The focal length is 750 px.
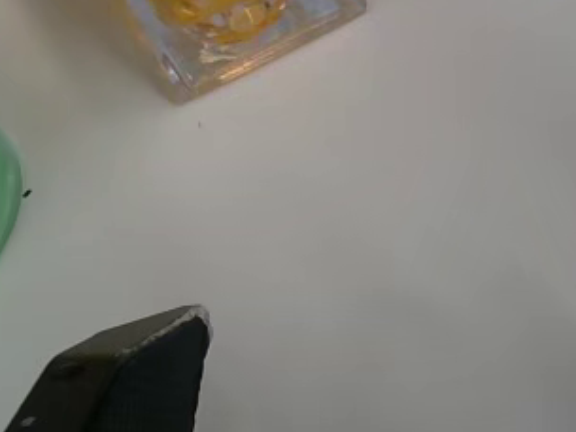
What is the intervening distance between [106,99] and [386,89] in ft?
0.22

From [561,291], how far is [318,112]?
0.227 feet

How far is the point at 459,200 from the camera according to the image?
0.494 feet

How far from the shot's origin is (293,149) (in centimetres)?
16.7

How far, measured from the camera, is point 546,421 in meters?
0.12

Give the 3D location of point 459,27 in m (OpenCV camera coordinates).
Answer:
(0.041, -0.045, 0.177)

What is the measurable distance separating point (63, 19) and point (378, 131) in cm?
9.2

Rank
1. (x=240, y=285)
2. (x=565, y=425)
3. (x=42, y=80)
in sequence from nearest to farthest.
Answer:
(x=565, y=425) → (x=240, y=285) → (x=42, y=80)

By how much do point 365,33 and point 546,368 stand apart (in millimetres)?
95

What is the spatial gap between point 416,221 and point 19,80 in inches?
4.23

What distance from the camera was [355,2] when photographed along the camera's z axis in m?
0.18

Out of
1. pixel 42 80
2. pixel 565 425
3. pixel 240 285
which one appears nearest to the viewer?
pixel 565 425

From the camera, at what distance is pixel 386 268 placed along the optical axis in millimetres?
145

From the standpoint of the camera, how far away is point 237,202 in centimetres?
16.3

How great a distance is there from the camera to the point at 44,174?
0.18 meters

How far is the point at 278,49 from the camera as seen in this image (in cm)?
18.2

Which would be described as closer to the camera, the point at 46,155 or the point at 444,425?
the point at 444,425

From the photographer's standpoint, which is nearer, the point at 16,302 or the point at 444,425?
the point at 444,425

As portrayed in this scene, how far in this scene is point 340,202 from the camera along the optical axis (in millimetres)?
157

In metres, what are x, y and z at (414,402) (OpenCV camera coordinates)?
(0.022, 0.033, 0.129)

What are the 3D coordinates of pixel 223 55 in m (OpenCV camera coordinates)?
(-0.014, -0.037, 0.176)

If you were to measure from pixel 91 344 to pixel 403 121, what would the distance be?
9.9cm
